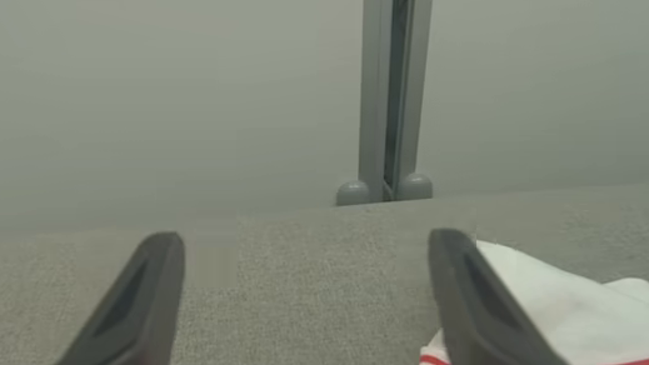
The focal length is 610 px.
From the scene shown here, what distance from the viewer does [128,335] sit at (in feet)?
0.255

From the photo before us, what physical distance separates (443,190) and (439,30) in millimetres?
195

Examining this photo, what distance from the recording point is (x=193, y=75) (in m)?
0.641

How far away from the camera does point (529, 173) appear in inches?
29.71

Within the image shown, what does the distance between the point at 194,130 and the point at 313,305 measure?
1.316ft

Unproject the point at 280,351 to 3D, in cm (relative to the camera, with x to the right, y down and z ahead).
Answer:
(-2.0, 7.8, 27.9)

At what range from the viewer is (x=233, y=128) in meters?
0.674

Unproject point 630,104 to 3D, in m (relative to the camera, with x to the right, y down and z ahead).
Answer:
(0.358, -0.091, 0.722)

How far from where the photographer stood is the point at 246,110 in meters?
0.667

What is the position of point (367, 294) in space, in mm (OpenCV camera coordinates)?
(22, 59, 320)

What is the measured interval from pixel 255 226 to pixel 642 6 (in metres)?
0.521

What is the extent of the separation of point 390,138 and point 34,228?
426 mm

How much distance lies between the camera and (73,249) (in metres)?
0.382

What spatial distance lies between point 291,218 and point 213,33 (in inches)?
11.46

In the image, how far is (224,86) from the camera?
652 millimetres

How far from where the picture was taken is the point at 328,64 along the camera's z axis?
654mm

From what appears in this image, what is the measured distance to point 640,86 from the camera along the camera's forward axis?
71.2 centimetres

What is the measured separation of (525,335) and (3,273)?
35.2cm
